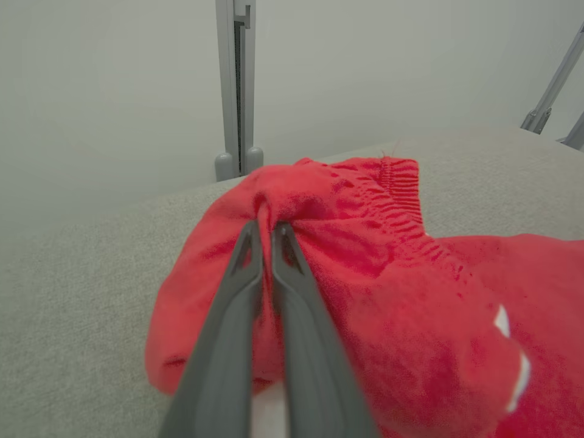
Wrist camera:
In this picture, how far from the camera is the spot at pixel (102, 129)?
Around 18.7 in.
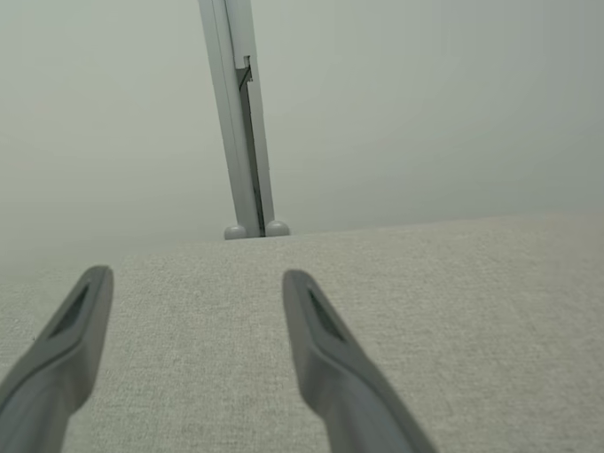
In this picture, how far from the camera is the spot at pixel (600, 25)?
Around 24.8 in.
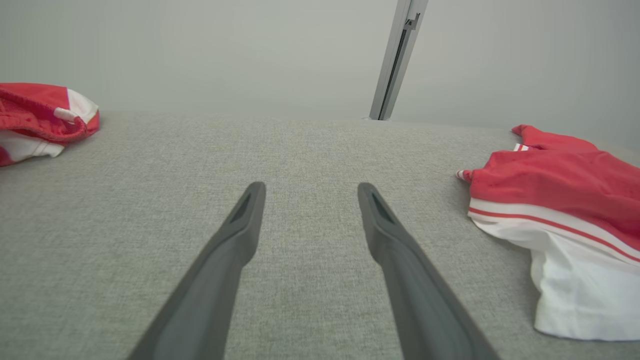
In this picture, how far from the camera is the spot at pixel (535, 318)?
Around 5.7 in.
